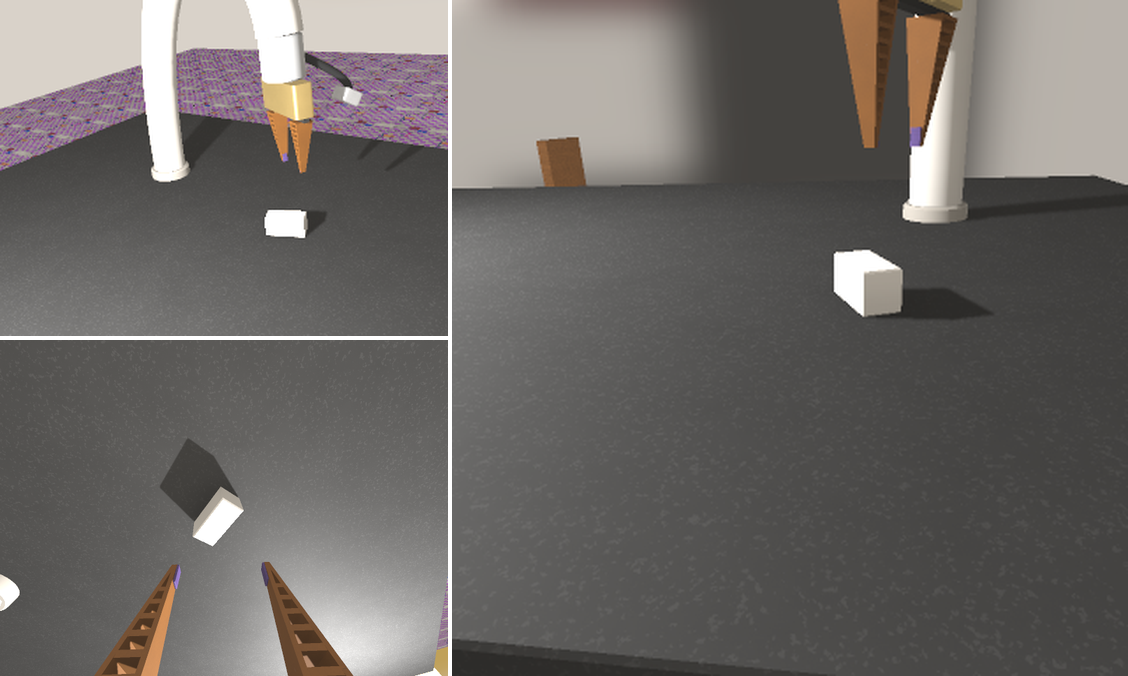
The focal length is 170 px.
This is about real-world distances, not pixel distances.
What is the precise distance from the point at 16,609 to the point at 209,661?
46.8cm

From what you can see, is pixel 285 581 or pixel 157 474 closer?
pixel 157 474

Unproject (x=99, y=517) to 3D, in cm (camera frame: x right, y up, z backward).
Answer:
(-17.3, -1.3, -23.3)

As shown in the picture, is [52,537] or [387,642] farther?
[387,642]

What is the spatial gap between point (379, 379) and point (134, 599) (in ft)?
1.594

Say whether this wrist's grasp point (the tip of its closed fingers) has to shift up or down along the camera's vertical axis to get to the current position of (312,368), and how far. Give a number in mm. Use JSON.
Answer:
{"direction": "up", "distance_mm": 186}

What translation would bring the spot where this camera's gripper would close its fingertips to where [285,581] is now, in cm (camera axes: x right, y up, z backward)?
(12.5, -10.3, -21.3)

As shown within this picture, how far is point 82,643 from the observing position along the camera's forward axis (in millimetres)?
389

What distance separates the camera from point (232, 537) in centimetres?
27.2

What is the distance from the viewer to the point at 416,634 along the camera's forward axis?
21.02 inches

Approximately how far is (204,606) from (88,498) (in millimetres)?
295

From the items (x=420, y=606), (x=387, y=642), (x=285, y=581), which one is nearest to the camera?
(x=285, y=581)

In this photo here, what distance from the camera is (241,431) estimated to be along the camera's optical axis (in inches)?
7.67

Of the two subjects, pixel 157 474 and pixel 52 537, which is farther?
pixel 52 537

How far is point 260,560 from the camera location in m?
0.304

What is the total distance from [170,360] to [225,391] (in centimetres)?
5.7

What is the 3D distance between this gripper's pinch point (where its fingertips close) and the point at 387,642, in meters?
0.772

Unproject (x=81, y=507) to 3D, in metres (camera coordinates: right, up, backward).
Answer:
(-0.190, 0.000, -0.224)

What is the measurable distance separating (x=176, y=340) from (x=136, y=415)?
0.253 ft

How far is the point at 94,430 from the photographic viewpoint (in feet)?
0.596

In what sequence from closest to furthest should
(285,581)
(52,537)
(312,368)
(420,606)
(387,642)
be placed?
(312,368), (52,537), (285,581), (420,606), (387,642)

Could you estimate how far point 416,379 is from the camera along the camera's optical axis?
0.184m

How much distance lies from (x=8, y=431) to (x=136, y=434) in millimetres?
128

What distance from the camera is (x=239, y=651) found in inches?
18.89

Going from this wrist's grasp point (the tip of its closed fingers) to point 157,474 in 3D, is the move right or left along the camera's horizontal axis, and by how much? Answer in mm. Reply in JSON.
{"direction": "left", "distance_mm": 80}

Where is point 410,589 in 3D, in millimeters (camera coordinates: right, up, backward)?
(438, -189, -396)

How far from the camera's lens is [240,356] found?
0.162 metres
